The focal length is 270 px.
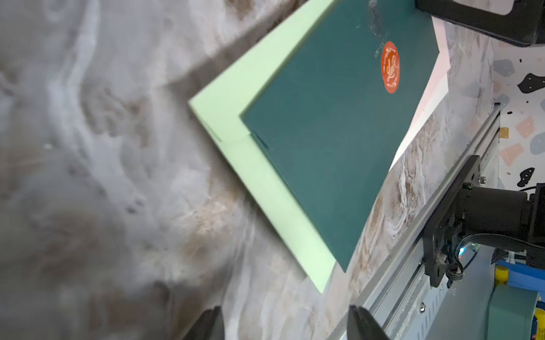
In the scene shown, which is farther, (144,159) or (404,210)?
(404,210)

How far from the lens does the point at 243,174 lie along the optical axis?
0.342 ft

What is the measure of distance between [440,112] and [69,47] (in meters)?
0.30

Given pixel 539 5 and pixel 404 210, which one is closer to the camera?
pixel 539 5

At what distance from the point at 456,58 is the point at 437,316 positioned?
11.18 inches

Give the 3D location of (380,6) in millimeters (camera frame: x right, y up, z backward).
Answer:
(66, 93, -161)

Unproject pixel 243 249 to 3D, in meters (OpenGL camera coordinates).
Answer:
(-0.012, -0.032, -0.116)

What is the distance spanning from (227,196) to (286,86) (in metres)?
0.05

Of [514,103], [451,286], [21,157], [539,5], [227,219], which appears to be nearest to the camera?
[21,157]

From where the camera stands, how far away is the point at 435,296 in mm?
299

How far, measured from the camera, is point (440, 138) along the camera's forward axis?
0.910ft

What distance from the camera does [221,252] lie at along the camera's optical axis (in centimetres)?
10.9

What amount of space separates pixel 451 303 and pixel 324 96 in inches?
14.80

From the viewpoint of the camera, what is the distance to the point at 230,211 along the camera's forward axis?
11.0 centimetres

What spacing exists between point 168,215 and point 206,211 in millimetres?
14

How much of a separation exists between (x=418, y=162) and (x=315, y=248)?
15.9cm

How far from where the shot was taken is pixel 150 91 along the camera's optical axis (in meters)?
0.09

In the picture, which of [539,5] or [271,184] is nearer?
[271,184]

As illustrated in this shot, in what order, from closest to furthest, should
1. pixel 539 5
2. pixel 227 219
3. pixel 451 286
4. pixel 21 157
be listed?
pixel 21 157 < pixel 227 219 < pixel 539 5 < pixel 451 286

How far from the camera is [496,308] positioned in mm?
557

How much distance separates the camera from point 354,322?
8.4cm

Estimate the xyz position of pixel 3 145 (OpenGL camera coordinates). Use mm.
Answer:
(-63, 6, -67)

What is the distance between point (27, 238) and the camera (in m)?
0.07
